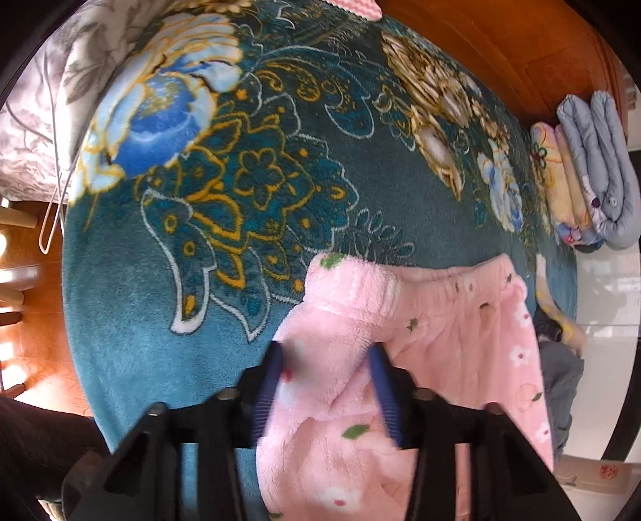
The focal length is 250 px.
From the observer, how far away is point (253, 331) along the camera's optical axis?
0.478 feet

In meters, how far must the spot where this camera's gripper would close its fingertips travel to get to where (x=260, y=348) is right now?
0.043

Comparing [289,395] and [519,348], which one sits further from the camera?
[519,348]

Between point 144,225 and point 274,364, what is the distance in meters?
0.112

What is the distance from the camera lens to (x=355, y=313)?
0.121 metres

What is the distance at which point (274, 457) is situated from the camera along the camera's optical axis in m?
0.110

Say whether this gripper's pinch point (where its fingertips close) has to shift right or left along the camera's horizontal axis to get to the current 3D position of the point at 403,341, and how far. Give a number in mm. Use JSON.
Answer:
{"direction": "right", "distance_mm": 56}

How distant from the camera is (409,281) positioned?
0.592 feet

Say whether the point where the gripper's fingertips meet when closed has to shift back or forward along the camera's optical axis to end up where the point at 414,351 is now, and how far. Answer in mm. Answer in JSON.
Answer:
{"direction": "forward", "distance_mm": 48}

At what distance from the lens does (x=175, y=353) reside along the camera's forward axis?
12.2 centimetres

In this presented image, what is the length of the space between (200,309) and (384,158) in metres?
0.201

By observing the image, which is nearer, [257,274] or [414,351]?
[257,274]

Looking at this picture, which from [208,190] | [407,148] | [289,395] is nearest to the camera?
[289,395]

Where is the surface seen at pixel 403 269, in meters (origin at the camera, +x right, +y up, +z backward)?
(0.066, 0.010, -0.196)

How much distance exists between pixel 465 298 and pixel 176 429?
0.239 m

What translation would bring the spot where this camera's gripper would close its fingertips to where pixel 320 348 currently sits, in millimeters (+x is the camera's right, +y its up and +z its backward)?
(-1, 2, 15)

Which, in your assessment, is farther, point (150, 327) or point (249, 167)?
point (249, 167)

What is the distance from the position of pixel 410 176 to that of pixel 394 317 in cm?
16.4

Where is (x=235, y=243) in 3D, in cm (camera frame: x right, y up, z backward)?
(-5.4, 2.3, -14.2)

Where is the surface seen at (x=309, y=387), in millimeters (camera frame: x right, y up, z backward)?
(-7, -52, -112)

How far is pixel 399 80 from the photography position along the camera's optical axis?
232 millimetres

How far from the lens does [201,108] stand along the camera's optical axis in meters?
0.127

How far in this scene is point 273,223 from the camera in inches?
6.04

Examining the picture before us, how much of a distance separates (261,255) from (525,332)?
326mm

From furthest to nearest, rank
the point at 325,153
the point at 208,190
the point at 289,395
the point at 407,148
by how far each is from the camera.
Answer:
the point at 407,148
the point at 325,153
the point at 208,190
the point at 289,395

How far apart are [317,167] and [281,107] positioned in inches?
2.42

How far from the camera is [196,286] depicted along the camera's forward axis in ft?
0.428
